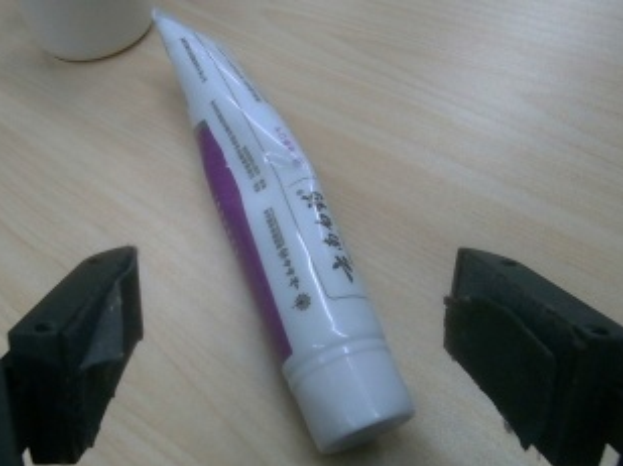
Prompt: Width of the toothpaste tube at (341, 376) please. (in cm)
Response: Approximately 3.4cm.

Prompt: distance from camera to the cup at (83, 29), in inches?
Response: Approximately 8.8in.

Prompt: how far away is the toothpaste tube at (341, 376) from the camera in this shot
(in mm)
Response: Approximately 111mm.

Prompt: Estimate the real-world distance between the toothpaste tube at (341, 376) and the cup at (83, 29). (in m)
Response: Approximately 0.213m.

